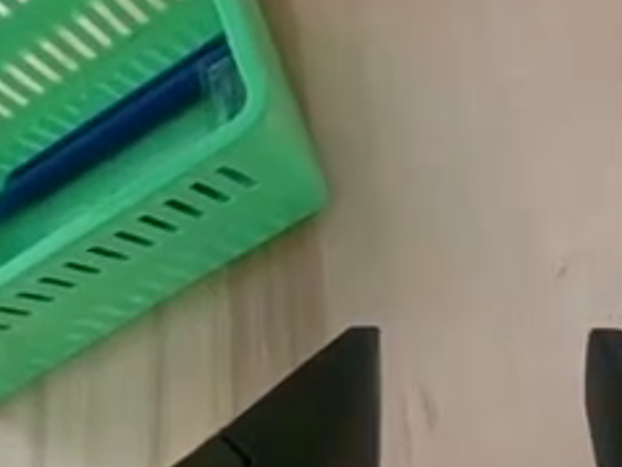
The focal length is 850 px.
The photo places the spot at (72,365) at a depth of two hundred forty millimetres.
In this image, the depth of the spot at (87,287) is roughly two hundred six millimetres.
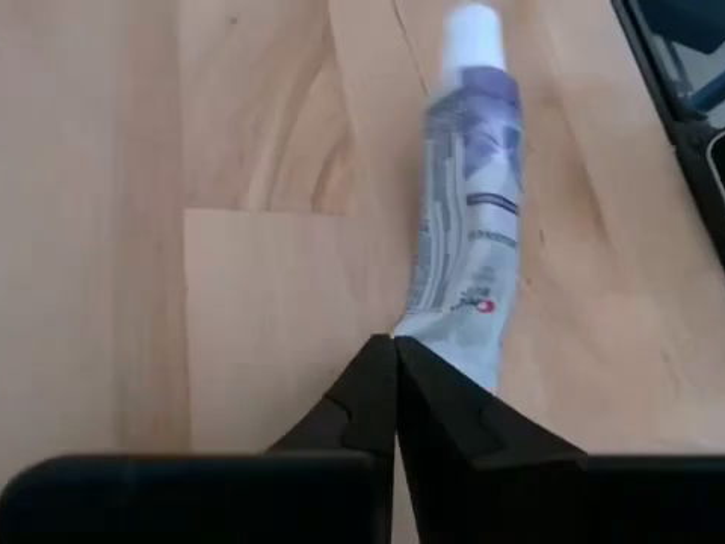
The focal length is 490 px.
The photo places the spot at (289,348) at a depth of one hundred eight millimetres.
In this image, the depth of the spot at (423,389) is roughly seventy-eight millimetres.
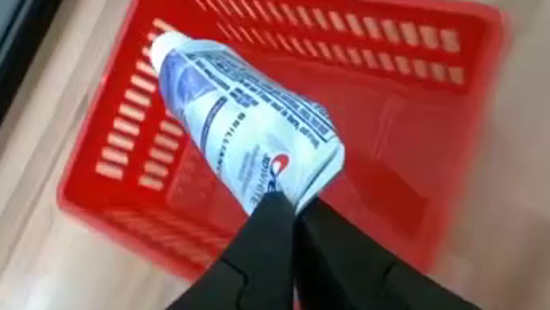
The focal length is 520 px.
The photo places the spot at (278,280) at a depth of seventy millimetres.
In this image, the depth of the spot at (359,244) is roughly eighty-one millimetres.
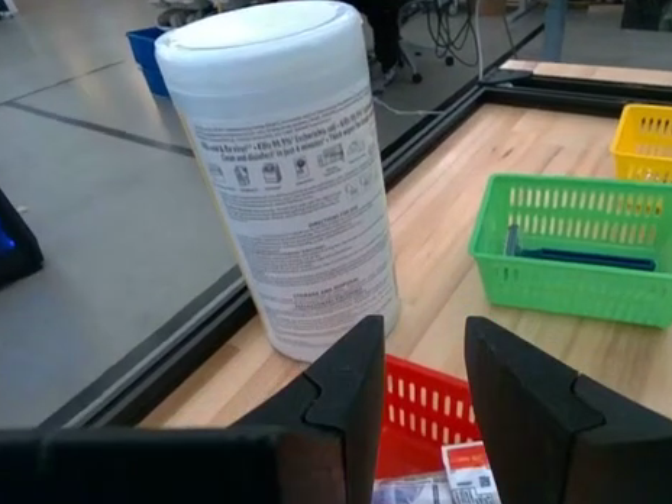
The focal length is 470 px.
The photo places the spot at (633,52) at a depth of two thousand seven hundred eight millimetres.
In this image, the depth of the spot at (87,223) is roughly two thousand three hundred ninety millimetres.
